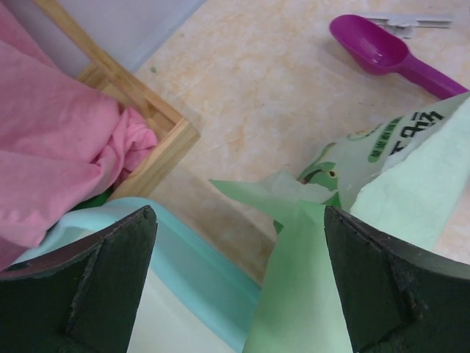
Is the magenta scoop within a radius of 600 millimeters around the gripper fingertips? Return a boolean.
True
